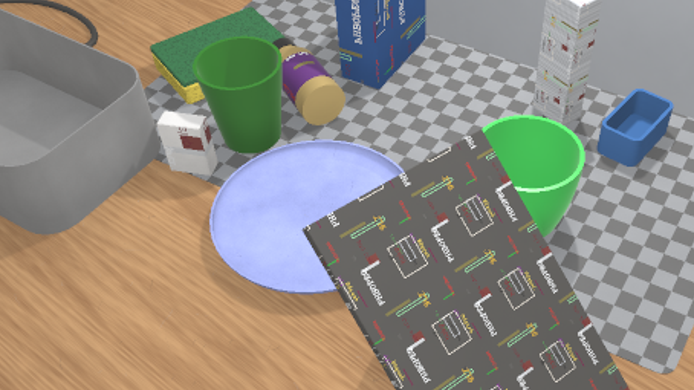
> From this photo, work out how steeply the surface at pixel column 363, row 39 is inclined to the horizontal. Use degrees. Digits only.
90
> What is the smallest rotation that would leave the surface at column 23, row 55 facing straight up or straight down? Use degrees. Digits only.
90
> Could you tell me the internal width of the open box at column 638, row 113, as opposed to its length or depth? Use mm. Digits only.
33
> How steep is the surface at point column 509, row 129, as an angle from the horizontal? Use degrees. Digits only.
87
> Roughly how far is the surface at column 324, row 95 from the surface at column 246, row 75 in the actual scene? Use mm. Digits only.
72
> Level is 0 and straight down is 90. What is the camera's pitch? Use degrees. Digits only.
45
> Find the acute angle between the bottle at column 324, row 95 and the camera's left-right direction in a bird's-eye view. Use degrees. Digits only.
63
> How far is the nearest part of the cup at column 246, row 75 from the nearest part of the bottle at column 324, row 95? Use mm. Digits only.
14
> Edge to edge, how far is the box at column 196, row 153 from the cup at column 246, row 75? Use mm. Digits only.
12
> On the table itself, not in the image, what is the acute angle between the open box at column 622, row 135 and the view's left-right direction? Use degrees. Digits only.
48
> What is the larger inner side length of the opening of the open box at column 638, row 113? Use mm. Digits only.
61
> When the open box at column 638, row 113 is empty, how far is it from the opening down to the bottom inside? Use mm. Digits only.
27
